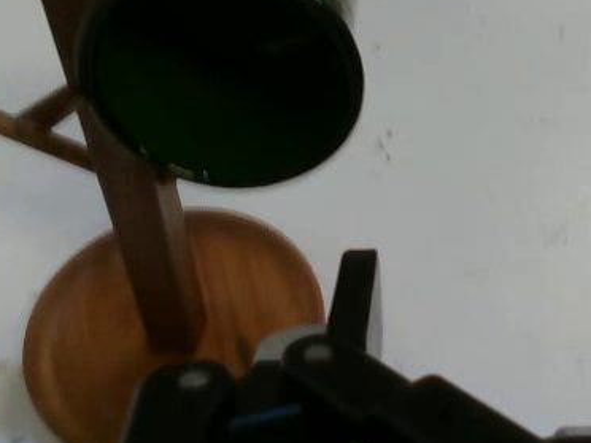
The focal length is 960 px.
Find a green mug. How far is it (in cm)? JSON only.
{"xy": [220, 65], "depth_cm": 35.7}
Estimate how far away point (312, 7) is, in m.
0.291
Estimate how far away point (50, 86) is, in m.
0.641
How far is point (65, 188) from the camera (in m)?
0.575
